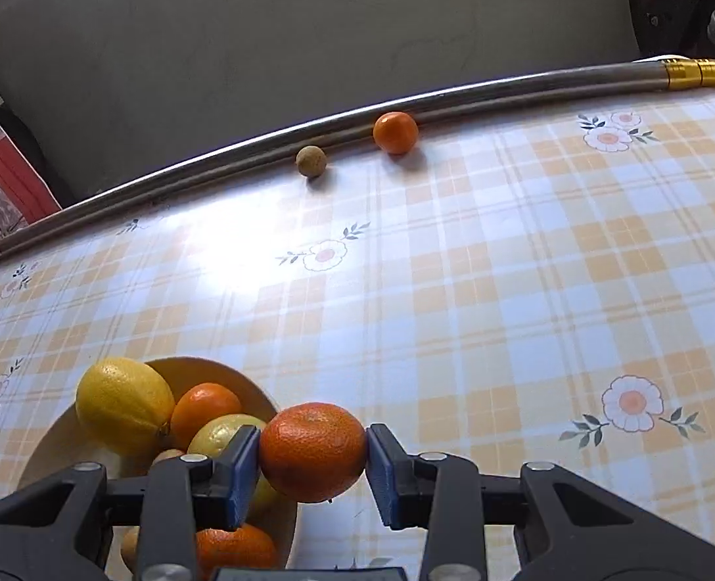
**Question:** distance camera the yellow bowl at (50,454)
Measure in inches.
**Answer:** Depth: 10.0 in.

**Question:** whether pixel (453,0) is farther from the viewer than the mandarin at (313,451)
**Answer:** yes

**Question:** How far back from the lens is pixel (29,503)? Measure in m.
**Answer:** It's about 0.066 m away.

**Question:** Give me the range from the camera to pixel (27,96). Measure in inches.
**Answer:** Pixel (27,96) sits about 52.6 in away.

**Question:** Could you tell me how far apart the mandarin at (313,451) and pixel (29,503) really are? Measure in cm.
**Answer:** Estimated: 7.6 cm.

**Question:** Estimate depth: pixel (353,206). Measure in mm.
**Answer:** I'd say 370 mm.

